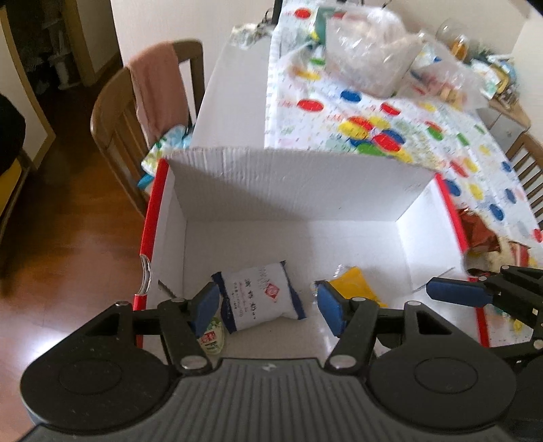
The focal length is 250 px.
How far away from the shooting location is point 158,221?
0.18m

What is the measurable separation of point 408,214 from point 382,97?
341 mm

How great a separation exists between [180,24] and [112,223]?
0.95 m

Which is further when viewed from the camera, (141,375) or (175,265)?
(175,265)

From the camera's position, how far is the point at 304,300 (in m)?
0.26

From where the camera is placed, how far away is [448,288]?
0.493ft

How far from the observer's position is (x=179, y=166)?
216 millimetres

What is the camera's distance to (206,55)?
2.632 feet

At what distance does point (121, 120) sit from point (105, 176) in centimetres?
94.5

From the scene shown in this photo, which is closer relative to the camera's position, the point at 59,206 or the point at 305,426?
the point at 305,426

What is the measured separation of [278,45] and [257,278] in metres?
0.61

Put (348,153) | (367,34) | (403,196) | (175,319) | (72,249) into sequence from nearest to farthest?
1. (175,319)
2. (348,153)
3. (403,196)
4. (367,34)
5. (72,249)

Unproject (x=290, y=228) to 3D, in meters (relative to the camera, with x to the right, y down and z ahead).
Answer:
(0.026, 0.003, 0.301)

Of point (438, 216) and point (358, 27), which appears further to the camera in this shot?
point (358, 27)

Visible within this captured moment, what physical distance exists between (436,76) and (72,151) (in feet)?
6.55

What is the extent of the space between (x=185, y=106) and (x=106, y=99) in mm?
288

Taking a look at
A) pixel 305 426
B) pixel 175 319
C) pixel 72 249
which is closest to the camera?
pixel 305 426

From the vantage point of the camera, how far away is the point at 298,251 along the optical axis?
0.945 ft

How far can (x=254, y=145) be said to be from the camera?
0.37m

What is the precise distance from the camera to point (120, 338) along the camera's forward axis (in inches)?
2.48

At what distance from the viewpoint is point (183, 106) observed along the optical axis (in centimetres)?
64.3

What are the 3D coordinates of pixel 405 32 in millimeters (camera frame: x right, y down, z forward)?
(295, -420, 368)

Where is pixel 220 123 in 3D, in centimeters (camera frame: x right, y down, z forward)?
(-8.0, -17.0, 39.1)
